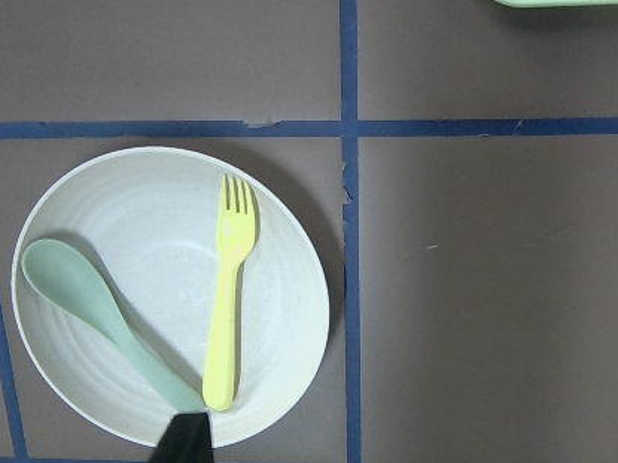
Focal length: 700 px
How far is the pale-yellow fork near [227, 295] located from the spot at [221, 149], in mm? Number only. 90
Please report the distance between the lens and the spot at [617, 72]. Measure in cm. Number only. 38.3
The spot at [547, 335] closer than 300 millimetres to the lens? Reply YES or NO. NO
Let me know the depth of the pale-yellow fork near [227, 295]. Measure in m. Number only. 0.441
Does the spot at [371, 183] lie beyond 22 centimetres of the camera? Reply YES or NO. YES
